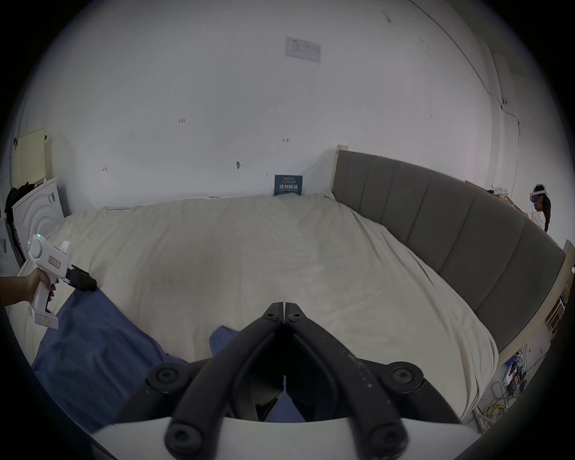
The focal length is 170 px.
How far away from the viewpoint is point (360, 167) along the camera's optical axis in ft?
2.413

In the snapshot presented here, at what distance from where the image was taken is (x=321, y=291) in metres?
0.357

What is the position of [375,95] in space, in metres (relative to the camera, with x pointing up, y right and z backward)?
(0.967, 0.625, -0.858)

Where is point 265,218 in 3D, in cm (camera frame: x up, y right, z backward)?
(4.7, -9.0, -67.4)

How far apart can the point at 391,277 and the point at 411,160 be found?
1.365 metres

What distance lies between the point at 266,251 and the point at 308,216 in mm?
299

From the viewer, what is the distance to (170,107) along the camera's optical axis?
643 millimetres

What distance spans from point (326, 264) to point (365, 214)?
398 mm

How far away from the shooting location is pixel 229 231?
56.6 cm

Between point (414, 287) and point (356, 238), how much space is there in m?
0.256

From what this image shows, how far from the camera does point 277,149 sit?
0.936 meters

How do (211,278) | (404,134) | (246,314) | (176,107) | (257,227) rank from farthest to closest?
1. (404,134)
2. (176,107)
3. (257,227)
4. (211,278)
5. (246,314)

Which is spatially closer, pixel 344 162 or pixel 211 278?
pixel 211 278

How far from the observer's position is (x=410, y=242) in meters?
0.468

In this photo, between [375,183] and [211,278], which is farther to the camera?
[375,183]

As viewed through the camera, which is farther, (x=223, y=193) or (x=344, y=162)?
(x=223, y=193)

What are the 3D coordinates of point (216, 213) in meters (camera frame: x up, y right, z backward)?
(0.072, -0.307, -0.695)

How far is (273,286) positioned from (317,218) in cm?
39.9

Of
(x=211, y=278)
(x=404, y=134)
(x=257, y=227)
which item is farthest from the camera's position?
(x=404, y=134)

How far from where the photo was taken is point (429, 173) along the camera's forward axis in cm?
38.7

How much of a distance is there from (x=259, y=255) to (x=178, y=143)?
0.848 meters

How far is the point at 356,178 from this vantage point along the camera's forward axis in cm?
76.7

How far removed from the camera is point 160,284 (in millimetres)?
316
